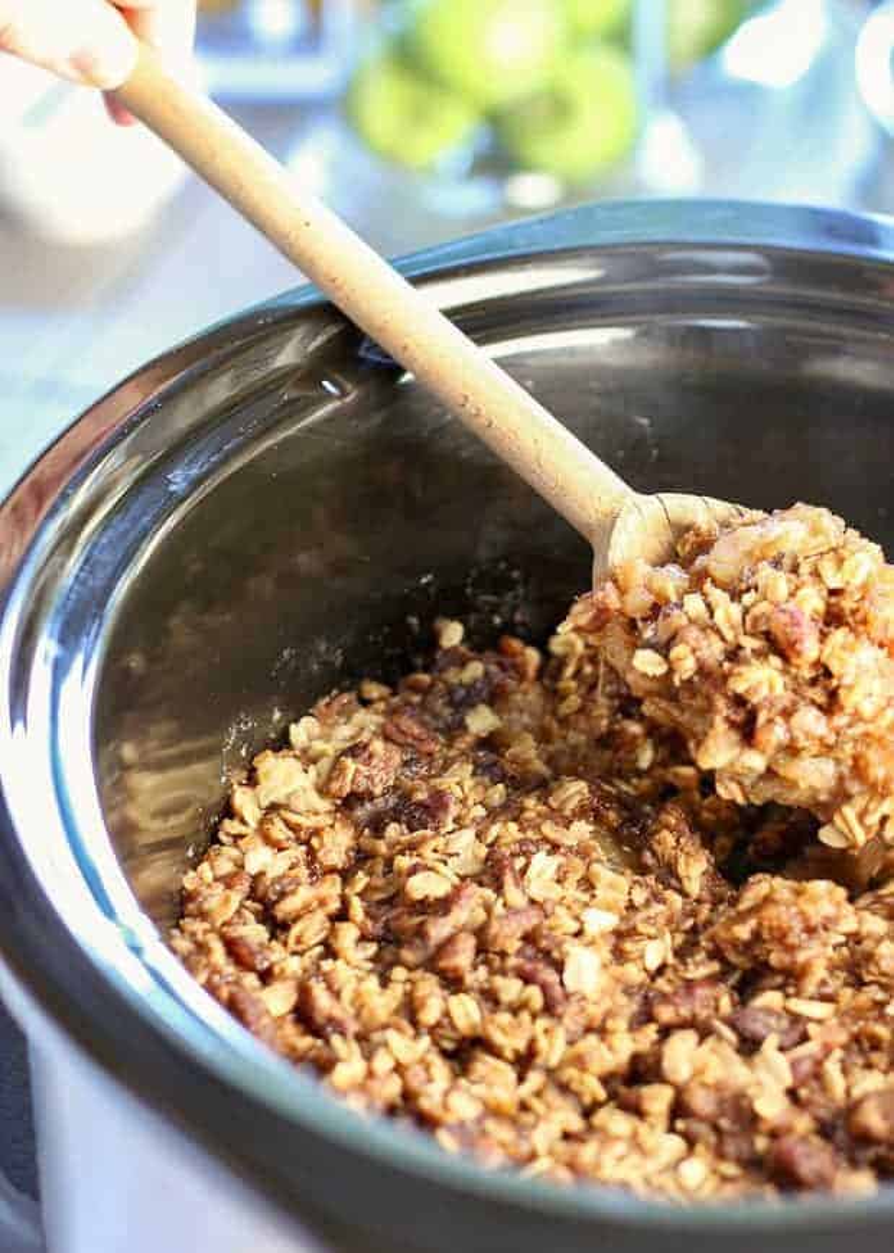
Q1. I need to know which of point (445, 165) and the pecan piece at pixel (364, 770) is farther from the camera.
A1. Point (445, 165) is further away.

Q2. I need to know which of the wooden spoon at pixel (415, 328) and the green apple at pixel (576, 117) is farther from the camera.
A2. The green apple is further away.

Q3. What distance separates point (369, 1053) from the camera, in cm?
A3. 62.6 cm or so.

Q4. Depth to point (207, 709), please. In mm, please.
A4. Around 710 mm.

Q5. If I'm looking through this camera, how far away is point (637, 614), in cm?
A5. Around 68.1 cm.

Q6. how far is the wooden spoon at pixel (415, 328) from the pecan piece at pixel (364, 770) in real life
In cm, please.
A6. It comes to 12.6 cm.

